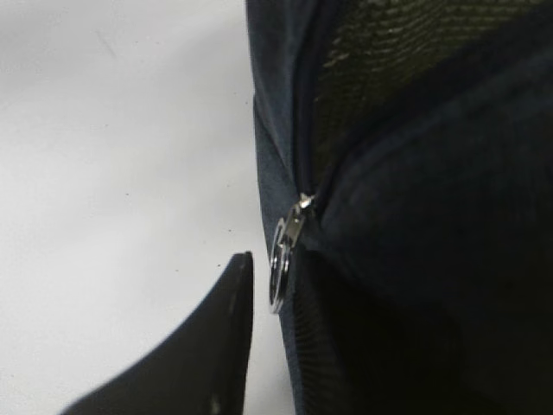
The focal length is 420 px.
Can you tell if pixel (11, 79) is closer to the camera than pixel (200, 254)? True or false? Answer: False.
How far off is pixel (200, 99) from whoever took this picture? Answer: 26.2 centimeters.
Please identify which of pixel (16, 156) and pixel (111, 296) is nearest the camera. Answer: Pixel (111, 296).
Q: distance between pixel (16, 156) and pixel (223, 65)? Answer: 13.3 centimeters.
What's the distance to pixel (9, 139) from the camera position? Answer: 24.9 centimeters.
